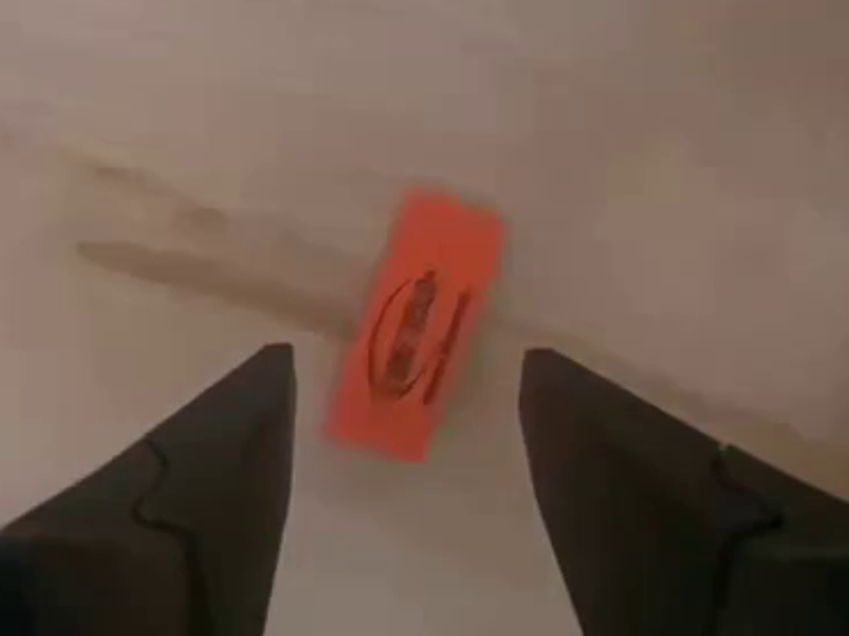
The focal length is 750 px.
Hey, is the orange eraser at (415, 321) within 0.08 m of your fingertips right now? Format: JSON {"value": true}
